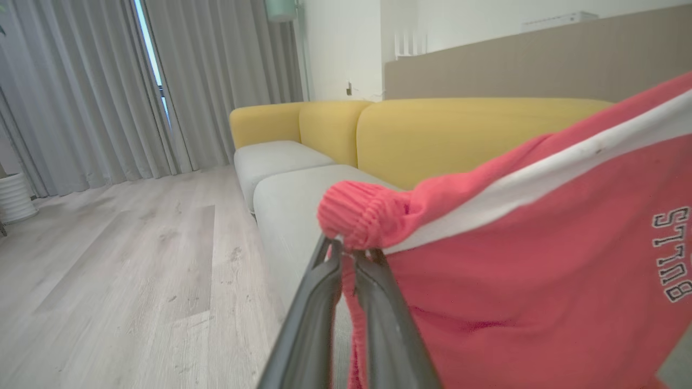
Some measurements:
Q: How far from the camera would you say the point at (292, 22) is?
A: 2.979m
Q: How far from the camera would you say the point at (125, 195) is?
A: 2.351m
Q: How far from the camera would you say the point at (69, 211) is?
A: 2.064m
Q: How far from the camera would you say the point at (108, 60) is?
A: 2.407m
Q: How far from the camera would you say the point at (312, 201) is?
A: 0.977m
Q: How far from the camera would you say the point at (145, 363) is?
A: 0.801m
